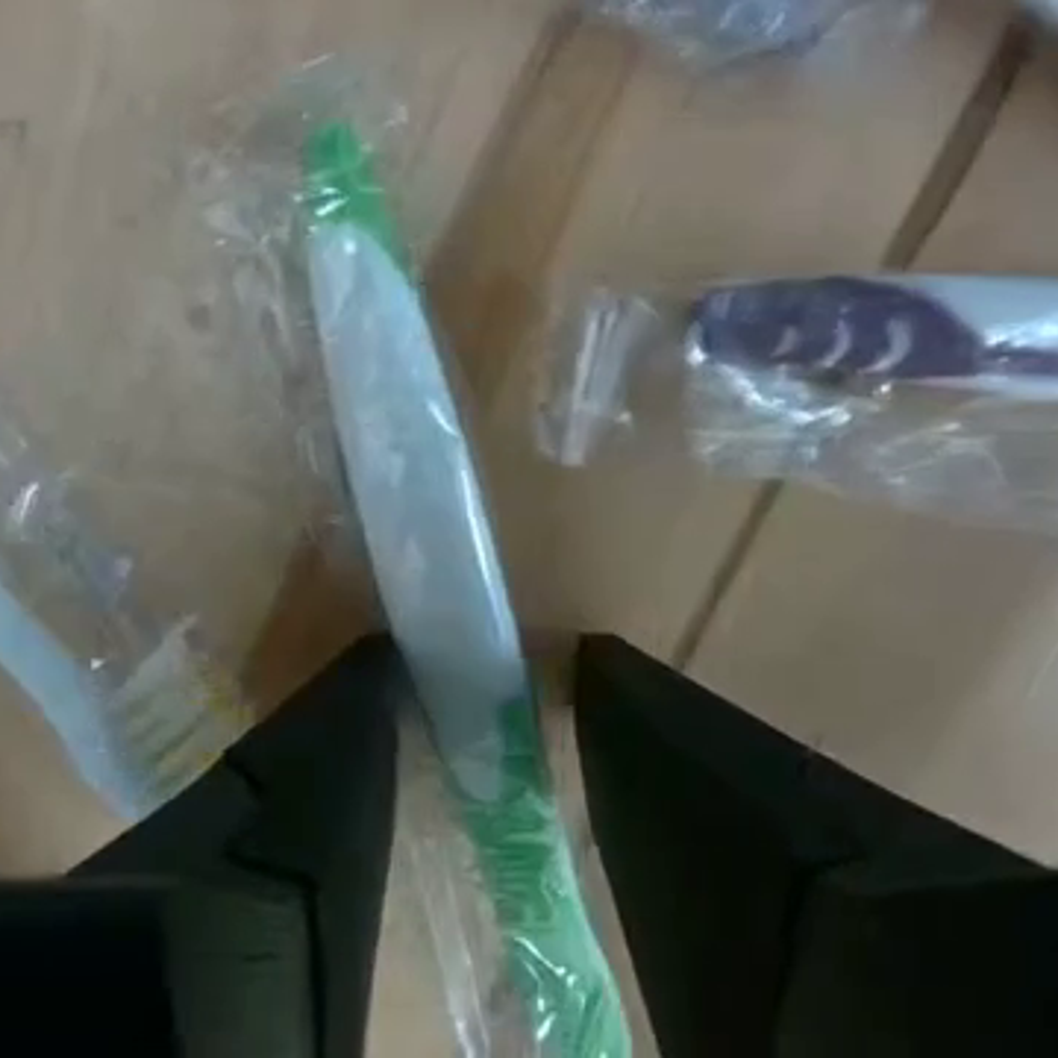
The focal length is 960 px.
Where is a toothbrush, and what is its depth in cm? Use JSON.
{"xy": [398, 421], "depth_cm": 9.6}
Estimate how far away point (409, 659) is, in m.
0.10
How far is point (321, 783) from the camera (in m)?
0.07
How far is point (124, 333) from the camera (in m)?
0.10
